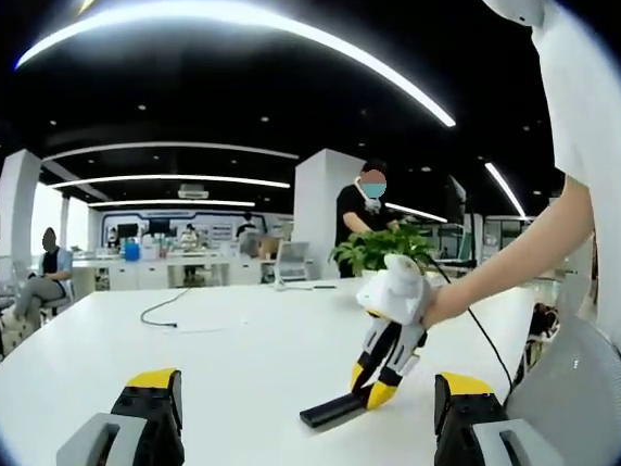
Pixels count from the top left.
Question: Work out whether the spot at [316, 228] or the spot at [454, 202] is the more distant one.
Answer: The spot at [316, 228].

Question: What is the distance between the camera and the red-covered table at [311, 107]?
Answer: I don't see any red-covered table in this image.

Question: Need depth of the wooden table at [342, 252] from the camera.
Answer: I can't see the wooden table here.

